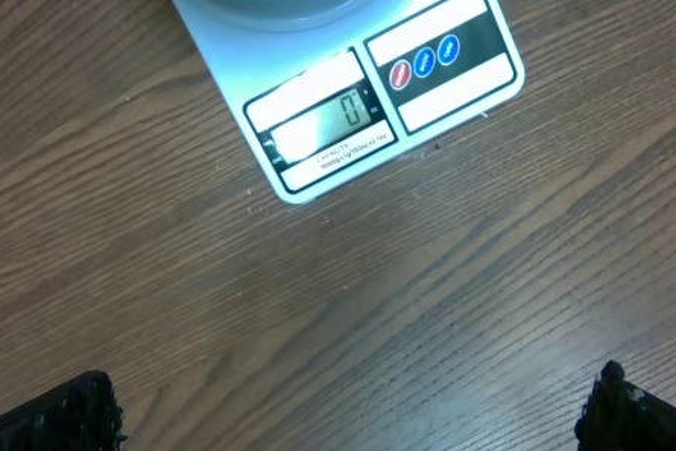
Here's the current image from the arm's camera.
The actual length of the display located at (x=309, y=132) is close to 0.052 meters.
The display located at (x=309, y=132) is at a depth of 0.269 meters.
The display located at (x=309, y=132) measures 0.020 meters across.
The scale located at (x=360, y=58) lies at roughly 0.262 meters from the camera.
